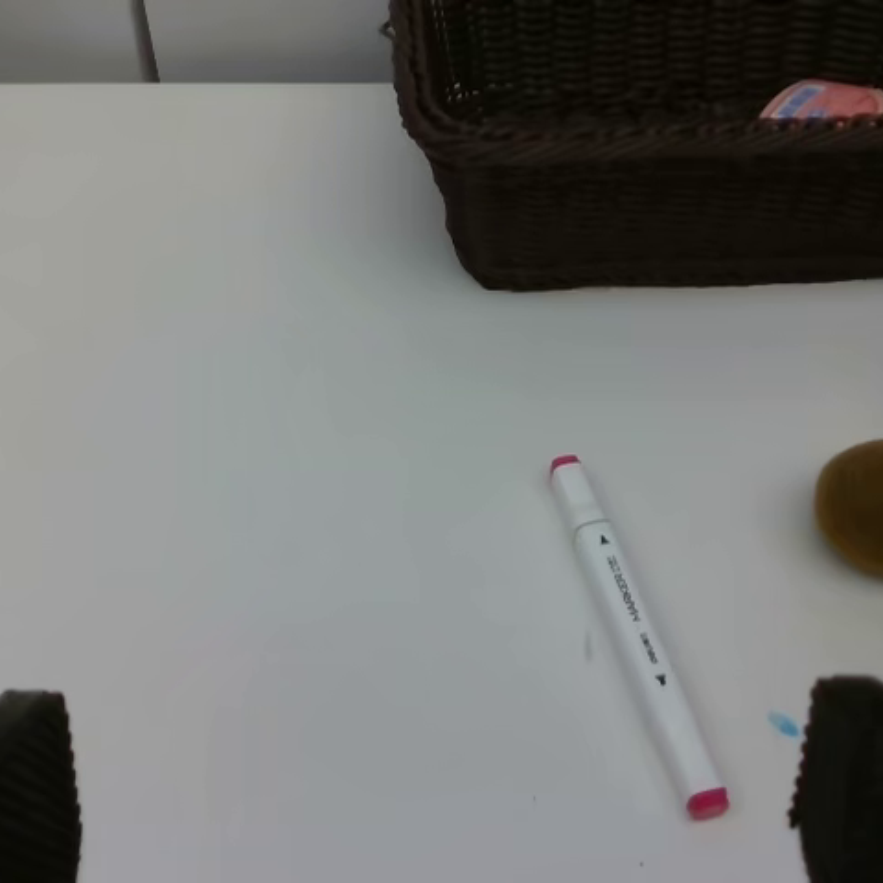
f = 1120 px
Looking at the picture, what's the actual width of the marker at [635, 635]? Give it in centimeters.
1.6 cm
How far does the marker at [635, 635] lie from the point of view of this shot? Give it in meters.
0.404 m
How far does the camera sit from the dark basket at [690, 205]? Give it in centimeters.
50.4 cm
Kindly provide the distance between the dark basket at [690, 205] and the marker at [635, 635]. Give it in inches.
8.1 in
